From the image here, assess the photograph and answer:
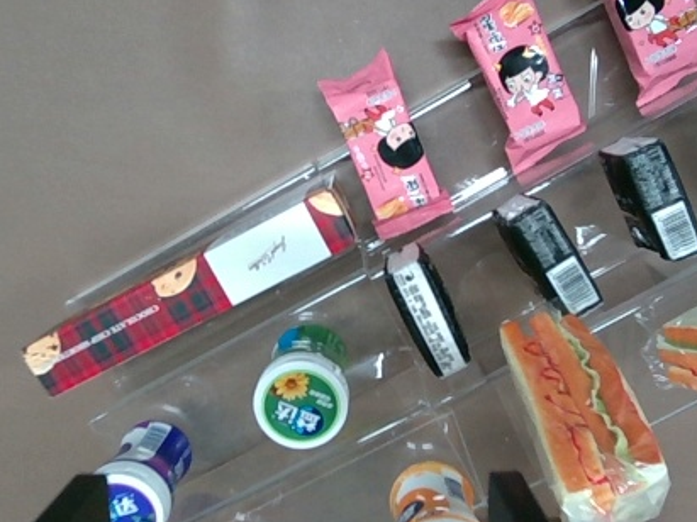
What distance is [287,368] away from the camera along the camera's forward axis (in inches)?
14.80

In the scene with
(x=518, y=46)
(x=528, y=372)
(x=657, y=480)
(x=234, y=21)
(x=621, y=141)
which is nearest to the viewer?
(x=657, y=480)

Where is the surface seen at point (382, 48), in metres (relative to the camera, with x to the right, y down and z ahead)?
(0.026, -0.166, 0.508)

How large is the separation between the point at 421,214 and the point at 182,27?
0.783ft

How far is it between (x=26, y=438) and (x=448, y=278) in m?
0.391

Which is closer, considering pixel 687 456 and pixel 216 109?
pixel 216 109

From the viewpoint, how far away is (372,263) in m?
0.515

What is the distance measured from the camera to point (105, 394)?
1.831 ft

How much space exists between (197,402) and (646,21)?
442mm

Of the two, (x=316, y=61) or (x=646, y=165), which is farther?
(x=316, y=61)

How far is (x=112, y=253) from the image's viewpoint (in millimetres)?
539

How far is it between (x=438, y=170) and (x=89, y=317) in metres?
0.281

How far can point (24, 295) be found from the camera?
0.547 m

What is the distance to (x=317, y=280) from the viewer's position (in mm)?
520

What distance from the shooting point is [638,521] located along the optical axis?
1.028 ft

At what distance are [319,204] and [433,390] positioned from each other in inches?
7.96

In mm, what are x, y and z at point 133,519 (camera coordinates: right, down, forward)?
(-130, 157, 394)

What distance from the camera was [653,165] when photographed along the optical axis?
378 mm

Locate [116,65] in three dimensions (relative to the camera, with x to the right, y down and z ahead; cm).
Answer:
(-18.4, -15.5, 51.4)

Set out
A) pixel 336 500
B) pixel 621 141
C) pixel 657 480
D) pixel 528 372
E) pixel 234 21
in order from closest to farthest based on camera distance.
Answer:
pixel 657 480 → pixel 528 372 → pixel 621 141 → pixel 234 21 → pixel 336 500

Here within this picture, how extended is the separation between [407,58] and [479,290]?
0.194 m

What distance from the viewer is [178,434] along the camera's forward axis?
47.3cm

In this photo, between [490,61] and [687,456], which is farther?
[687,456]
